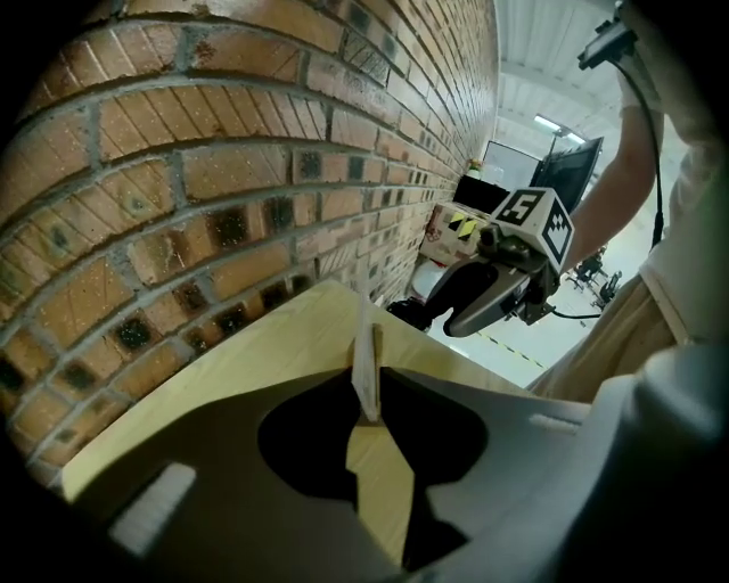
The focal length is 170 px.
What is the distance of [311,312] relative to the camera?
0.265 m

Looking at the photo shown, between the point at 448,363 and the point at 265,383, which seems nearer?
the point at 265,383

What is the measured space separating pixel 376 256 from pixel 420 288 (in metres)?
0.721

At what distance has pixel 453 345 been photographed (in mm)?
1175

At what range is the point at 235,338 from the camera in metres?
0.201

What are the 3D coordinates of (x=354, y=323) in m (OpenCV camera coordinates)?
(-0.019, 0.056, 0.259)

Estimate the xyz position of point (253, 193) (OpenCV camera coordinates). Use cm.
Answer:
(-12.6, -10.4, 15.5)

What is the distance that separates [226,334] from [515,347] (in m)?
1.925

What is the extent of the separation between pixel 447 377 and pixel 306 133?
368 millimetres

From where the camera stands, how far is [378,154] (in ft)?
0.951

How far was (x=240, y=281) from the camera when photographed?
19.5cm

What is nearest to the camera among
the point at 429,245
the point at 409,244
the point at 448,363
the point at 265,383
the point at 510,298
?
the point at 510,298

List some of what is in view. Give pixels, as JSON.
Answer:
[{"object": "card", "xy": [366, 358]}]

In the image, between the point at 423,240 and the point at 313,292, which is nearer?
the point at 313,292

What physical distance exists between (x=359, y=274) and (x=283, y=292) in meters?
0.253

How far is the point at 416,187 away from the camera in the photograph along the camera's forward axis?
1.715ft

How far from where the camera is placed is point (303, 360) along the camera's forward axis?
201 millimetres

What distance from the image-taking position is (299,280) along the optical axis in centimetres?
29.2
